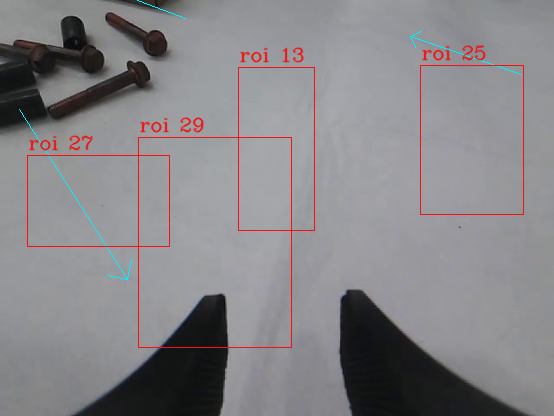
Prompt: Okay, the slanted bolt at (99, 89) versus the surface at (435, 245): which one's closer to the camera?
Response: It's the surface at (435, 245).

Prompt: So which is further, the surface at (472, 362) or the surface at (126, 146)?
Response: The surface at (126, 146).

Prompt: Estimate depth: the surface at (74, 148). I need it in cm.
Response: I'd estimate 27.7 centimeters.

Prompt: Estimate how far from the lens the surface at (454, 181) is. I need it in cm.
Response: Looks like 29.3 centimeters.

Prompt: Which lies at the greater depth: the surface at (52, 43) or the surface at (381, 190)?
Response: The surface at (52, 43) is further.

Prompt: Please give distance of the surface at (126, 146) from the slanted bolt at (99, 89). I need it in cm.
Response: The distance is about 5.7 centimeters.

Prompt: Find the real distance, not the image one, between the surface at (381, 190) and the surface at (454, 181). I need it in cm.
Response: Approximately 5.5 centimeters.

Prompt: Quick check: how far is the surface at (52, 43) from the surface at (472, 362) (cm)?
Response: The distance is about 37.2 centimeters.

